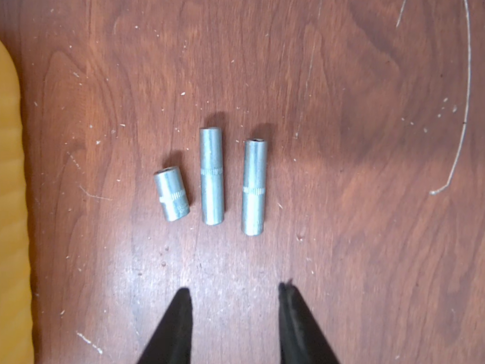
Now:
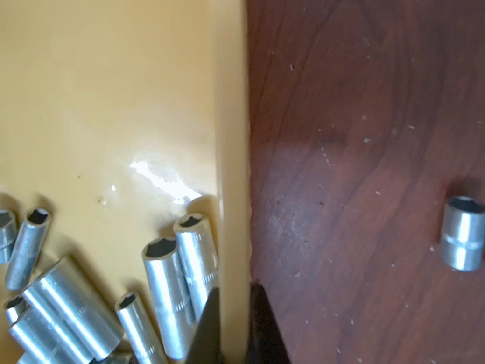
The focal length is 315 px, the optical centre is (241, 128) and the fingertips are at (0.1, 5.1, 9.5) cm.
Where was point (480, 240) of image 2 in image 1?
[178, 192]
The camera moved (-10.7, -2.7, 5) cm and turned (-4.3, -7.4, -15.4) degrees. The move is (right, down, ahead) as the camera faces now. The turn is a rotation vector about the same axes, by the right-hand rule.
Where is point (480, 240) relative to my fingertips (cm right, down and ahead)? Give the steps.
Match in image 1: (178, 192)
Lens distortion: small
Corrected for the turn = (178, 192) rotated by (4.3, 7.4, 15.4) degrees = (208, 154)
Parallax in x = 208 - 480 = -272 px
Pixels from centre = 208 - 241 = -33 px
Depth = (focal length × move right - pixels from centre × move ahead) / parallax = (315 × (-10.7) - (-33) × 5) / (-272) = (-3370.5 - (-165)) / (-272) = -3205.5 / (-272) = 11.8 cm
Right of the camera ≈ 9.0 cm
Down from the camera ≈ 3.9 cm
Offset = (right, down, depth) - fingertips = (9.0, 3.9, 11.8) - (0.1, 5.1, 9.5) = (8.9, -1.2, 2.3) cm
Between the fingers? no
